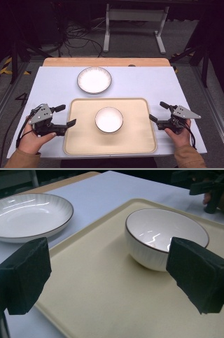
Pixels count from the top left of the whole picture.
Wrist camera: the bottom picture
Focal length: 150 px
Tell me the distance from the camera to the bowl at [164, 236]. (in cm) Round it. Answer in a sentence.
The depth of the bowl at [164, 236] is 25 centimetres.
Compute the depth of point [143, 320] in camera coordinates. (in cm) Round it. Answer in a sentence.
Looking through the camera, point [143, 320] is about 19 centimetres away.
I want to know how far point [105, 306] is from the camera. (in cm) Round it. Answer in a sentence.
Relative to the camera, point [105, 306] sits at a depth of 19 centimetres.
